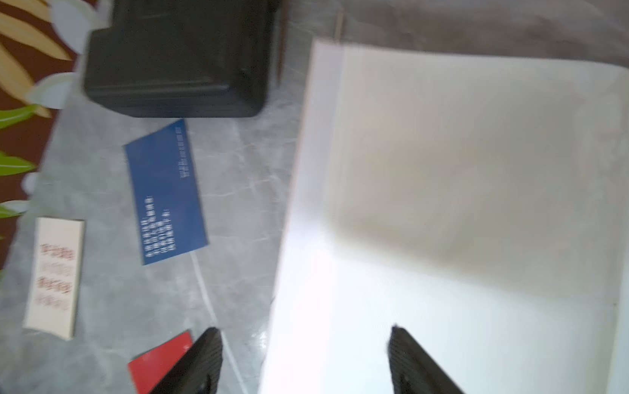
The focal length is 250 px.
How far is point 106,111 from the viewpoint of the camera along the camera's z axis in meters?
0.327

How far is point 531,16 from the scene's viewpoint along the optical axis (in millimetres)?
211

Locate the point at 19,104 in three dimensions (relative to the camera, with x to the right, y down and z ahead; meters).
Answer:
(-0.439, -0.127, 0.356)

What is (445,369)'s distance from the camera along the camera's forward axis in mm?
155

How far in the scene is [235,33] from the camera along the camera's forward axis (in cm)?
21.0

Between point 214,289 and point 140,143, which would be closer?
point 214,289

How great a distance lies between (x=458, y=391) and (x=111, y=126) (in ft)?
1.381

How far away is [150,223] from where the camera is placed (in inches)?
11.62

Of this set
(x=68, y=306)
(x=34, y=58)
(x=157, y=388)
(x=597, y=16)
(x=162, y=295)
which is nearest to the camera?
(x=157, y=388)

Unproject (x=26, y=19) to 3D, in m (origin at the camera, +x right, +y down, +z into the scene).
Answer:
(-0.400, -0.229, 0.333)

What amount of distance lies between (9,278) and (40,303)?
0.084 m

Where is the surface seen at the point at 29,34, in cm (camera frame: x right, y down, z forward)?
(-40.5, -21.5, 34.1)

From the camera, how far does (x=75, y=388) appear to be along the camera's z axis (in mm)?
308

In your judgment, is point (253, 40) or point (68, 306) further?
point (68, 306)

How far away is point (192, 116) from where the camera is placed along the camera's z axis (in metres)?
0.276

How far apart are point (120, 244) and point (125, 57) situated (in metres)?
0.202

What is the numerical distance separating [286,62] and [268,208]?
143 mm

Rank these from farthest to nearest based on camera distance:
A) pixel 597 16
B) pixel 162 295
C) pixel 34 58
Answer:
pixel 34 58 > pixel 162 295 > pixel 597 16

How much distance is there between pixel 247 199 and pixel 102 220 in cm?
21.2

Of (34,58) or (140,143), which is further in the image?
(34,58)

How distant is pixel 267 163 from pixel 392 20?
17.2 cm

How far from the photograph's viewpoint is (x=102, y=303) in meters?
0.306

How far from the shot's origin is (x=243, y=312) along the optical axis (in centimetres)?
25.7
